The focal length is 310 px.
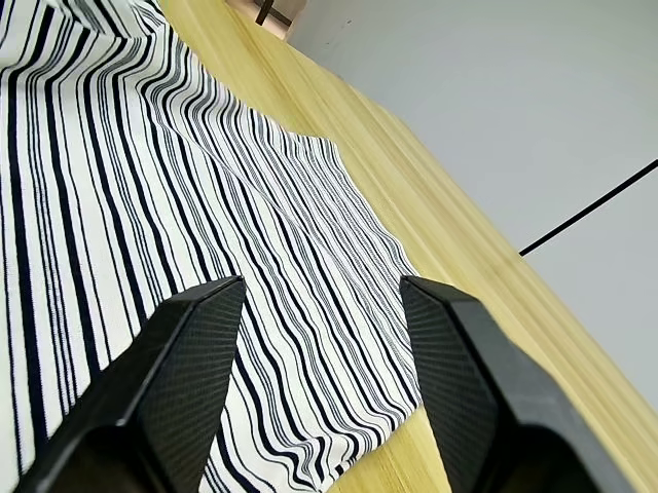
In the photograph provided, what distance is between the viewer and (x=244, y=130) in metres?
0.321

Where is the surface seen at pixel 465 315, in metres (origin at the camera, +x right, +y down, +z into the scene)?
(0.030, 0.011, 0.068)

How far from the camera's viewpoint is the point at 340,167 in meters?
0.422

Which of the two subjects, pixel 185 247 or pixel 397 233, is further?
pixel 397 233

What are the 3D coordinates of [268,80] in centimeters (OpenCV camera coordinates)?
(-8.9, -27.7, 47.3)

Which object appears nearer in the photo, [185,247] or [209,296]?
[209,296]

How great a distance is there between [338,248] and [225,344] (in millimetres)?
208

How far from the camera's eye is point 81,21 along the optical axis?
7.11 inches

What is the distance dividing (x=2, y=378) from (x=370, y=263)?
259 mm

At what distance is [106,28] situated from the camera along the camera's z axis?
7.60 inches

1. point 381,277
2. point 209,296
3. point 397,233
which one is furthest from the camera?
point 397,233

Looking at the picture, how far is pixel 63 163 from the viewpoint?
167 millimetres

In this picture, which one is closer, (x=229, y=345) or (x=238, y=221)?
(x=229, y=345)

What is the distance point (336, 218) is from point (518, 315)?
1.110 ft

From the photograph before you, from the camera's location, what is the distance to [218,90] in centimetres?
28.9

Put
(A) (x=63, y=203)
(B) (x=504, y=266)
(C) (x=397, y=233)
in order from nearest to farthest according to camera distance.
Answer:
(A) (x=63, y=203) → (C) (x=397, y=233) → (B) (x=504, y=266)

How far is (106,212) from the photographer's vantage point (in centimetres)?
16.5

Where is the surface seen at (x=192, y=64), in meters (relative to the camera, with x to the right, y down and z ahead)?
(-0.110, -0.163, 0.254)

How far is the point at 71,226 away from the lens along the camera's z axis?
0.485 feet

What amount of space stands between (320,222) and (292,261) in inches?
3.06

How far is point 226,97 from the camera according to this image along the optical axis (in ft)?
0.994

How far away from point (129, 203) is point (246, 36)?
20.51 inches

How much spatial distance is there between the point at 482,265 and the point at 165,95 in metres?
0.494
